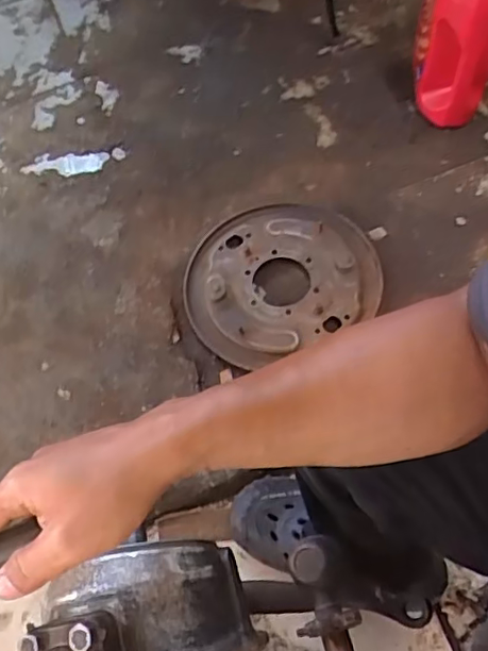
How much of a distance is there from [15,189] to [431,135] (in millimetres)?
702

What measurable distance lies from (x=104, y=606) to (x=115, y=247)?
0.681 meters

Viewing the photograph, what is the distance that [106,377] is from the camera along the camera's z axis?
93.5 centimetres

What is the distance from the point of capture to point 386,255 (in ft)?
3.009

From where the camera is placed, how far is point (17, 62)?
1225 millimetres

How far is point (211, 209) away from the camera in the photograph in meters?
1.018

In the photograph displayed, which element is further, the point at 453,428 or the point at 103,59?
the point at 103,59

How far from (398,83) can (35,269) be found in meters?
0.654

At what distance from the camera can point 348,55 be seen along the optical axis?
1.043 metres

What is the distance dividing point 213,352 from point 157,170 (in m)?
0.349

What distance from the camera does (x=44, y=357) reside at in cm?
95.6

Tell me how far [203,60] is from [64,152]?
11.53 inches

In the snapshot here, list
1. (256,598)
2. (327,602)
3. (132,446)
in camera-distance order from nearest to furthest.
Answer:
1. (132,446)
2. (327,602)
3. (256,598)

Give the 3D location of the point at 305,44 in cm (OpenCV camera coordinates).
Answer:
(10.1, -46.0, 105.7)

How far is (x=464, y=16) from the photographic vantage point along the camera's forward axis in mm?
803

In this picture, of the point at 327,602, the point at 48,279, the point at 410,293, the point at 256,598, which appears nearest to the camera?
the point at 327,602

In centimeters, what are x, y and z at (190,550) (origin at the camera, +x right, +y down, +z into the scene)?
(-4.4, 18.4, 49.5)

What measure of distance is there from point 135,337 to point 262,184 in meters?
0.319

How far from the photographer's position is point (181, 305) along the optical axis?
3.128ft

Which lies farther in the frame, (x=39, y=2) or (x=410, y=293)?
(x=39, y=2)

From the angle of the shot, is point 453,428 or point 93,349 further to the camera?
point 93,349

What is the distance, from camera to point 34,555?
328mm

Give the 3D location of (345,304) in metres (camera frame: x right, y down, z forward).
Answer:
(0.145, -0.029, 0.899)
